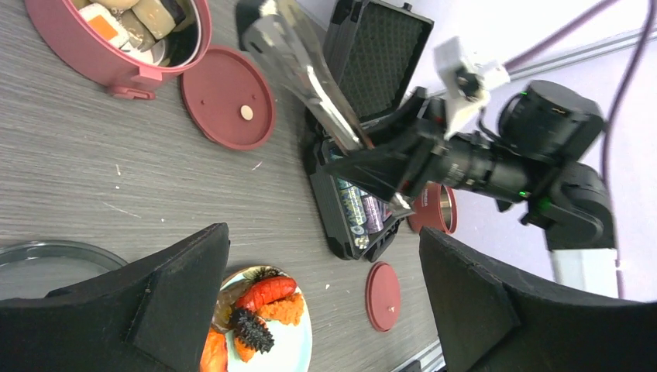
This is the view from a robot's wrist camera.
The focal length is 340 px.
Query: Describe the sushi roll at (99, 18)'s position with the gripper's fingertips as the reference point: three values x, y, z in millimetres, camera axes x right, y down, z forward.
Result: [-213, -177, 162]
